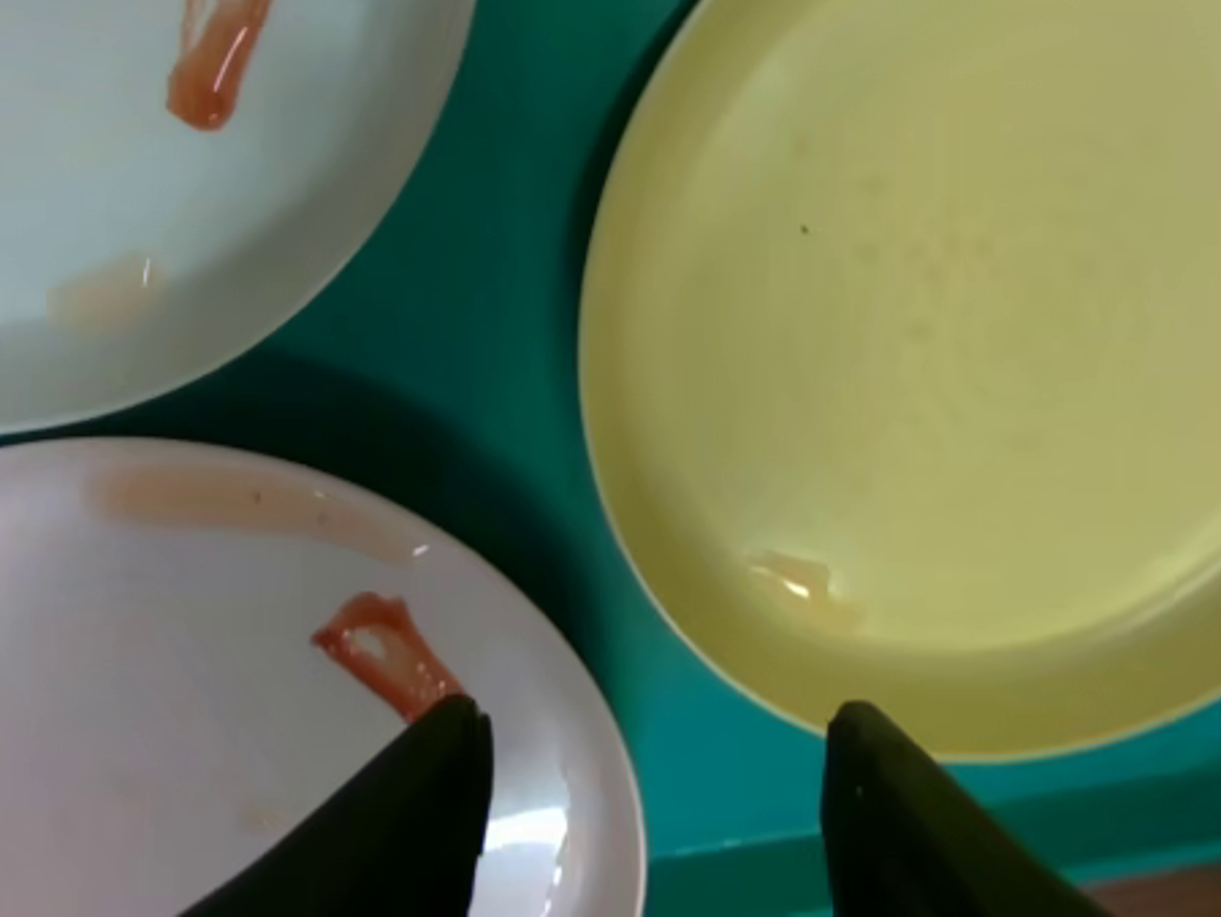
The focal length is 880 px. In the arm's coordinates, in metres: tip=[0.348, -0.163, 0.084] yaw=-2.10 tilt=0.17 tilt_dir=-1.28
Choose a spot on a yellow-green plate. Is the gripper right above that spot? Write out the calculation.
Yellow-green plate: at (1035, 324)
Spot straight below the gripper: (608, 487)
Offset right in the image: about 0.089 m
Offset up in the image: about 0.026 m
Image right, in the arm's axes = (cos(yaw), sin(yaw)) = (cos(-2.10), sin(-2.10)) = (-0.505, -0.863)
Image up, in the arm's axes = (-sin(yaw), cos(yaw)) = (0.863, -0.505)
Move = offset right * image right + offset up * image up = 0.089 * (-0.505, -0.863) + 0.026 * (0.863, -0.505) = (-0.023, -0.090) m
New position = tip + move = (0.348, -0.163) + (-0.023, -0.090) = (0.325, -0.253) m
Length of the move = sqrt((-0.023)^2 + (-0.090)^2) = 0.093 m
Lined up (within 0.02 m)? 0.093 >= 0.02, so no
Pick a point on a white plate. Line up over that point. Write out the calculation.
White plate: at (88, 701)
Spot straight below the gripper: (608, 487)
Offset right in the image: about -0.108 m
Offset up in the image: about -0.051 m
Image right, in the arm's axes = (cos(yaw), sin(yaw)) = (cos(-2.10), sin(-2.10)) = (-0.505, -0.863)
Image up, in the arm's axes = (-sin(yaw), cos(yaw)) = (0.863, -0.505)
Move = offset right * image right + offset up * image up = -0.108 * (-0.505, -0.863) + (-0.051) * (0.863, -0.505) = (0.011, 0.119) m
New position = tip + move = (0.348, -0.163) + (0.011, 0.119) = (0.359, -0.044) m
Length of the move = sqrt(0.011^2 + 0.119^2) = 0.120 m
Lined up before moving (within 0.02 m)? 0.120 >= 0.02, so no
